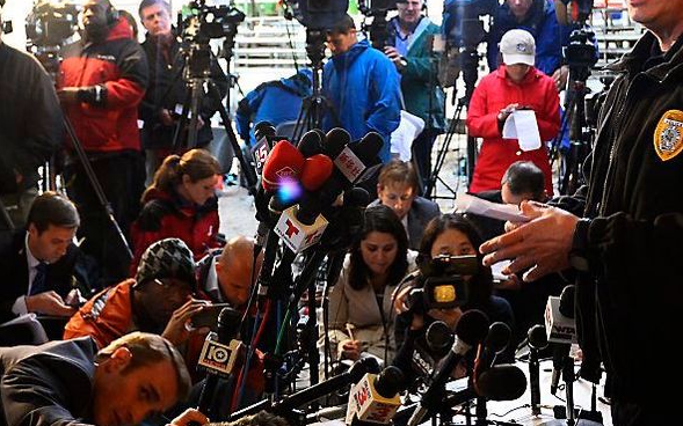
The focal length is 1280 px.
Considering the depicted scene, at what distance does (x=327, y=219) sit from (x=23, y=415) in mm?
694

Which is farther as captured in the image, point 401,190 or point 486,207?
point 401,190

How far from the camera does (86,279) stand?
5359 mm

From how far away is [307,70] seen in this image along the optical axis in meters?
6.77

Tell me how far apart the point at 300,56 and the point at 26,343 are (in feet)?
26.2

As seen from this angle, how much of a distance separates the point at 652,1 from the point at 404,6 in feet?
19.7

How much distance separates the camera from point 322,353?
4248 millimetres

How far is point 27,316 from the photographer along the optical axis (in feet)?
13.6

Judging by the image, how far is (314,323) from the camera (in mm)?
2883

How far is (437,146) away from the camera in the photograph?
12795mm

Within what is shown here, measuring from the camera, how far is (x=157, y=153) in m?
7.25

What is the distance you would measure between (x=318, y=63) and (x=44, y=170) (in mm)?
1536

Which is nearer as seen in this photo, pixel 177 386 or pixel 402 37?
pixel 177 386

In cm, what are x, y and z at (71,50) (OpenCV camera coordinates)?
(-145, -87, 676)

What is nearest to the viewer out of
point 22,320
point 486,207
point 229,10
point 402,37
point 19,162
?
point 486,207

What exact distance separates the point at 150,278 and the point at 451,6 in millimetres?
3789

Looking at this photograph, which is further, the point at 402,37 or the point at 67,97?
the point at 402,37

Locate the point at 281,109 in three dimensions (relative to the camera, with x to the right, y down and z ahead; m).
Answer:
(-0.31, -0.54, 6.61)

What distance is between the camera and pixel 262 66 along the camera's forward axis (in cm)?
1230

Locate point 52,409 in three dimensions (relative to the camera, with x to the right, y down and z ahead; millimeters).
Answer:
(-557, 379, 2461)

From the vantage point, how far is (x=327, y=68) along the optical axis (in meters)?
6.18

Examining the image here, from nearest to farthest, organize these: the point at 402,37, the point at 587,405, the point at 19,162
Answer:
the point at 587,405, the point at 19,162, the point at 402,37

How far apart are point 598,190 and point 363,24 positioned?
4.95 metres
